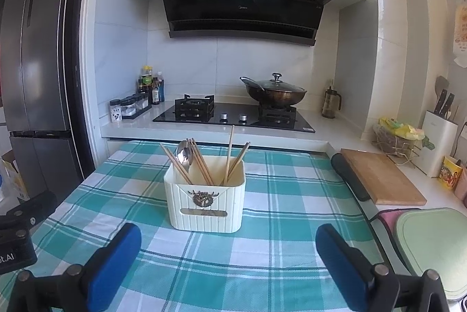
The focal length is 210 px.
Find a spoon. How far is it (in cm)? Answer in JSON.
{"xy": [184, 154], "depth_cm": 48.4}
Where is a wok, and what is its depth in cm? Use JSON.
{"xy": [276, 93], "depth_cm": 91.6}
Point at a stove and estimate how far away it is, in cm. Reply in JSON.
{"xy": [189, 110], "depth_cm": 105.4}
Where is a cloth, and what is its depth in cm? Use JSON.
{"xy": [249, 299], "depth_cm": 30.6}
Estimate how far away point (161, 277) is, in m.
0.334
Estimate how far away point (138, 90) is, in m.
1.170
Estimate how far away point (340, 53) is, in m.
1.068
